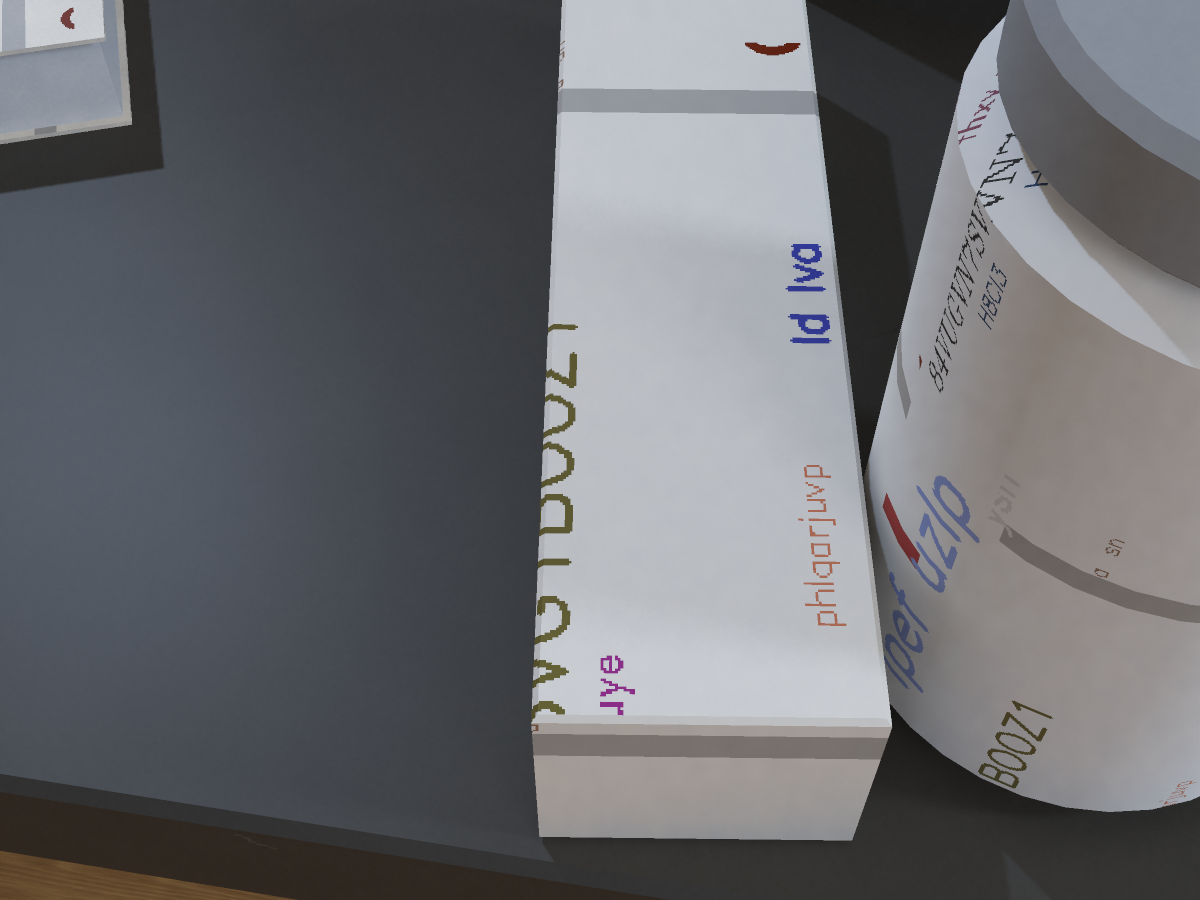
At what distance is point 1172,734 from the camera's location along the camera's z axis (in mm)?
191

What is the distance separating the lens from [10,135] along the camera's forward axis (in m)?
0.30

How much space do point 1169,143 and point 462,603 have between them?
139mm

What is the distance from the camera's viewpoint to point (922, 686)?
209 millimetres

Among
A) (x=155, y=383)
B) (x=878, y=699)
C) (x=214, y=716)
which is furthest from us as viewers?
(x=155, y=383)

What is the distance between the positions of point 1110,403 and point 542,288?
0.481 ft

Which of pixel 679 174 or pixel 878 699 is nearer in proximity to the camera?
pixel 878 699

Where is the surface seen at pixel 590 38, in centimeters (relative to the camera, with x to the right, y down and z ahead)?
(-0.2, -7.4, 26.5)

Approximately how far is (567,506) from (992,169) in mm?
77

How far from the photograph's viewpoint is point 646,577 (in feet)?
0.64

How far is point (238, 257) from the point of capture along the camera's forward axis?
284mm

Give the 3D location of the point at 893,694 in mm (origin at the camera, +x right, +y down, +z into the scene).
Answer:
(43, 36, 218)

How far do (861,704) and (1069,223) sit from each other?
6.8 cm

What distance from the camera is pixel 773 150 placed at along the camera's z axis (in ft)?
0.81

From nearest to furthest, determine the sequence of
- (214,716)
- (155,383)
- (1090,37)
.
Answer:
1. (1090,37)
2. (214,716)
3. (155,383)

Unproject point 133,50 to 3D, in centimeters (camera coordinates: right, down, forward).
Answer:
(-10.1, -8.7, 32.1)

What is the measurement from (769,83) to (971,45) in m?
0.09

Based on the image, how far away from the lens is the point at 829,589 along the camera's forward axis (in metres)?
0.20

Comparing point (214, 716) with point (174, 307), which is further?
point (174, 307)

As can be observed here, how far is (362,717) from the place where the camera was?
0.738 feet

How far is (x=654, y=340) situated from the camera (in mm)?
222

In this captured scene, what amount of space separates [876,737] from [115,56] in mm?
221
